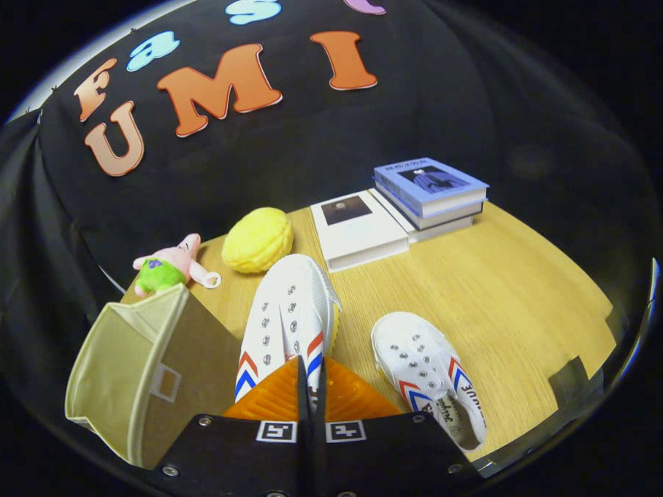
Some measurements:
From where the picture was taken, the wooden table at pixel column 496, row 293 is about 0.300 m away.
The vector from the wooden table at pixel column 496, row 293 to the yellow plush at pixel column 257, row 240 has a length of 0.429 m.
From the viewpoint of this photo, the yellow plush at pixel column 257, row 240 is 0.437 m away.
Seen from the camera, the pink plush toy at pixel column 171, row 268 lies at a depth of 0.455 m.
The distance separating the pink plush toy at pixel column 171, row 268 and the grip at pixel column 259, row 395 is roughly 0.495 m.
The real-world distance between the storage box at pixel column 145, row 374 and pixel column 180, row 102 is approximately 0.823 m.
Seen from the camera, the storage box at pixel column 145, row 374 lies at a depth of 0.117 m.
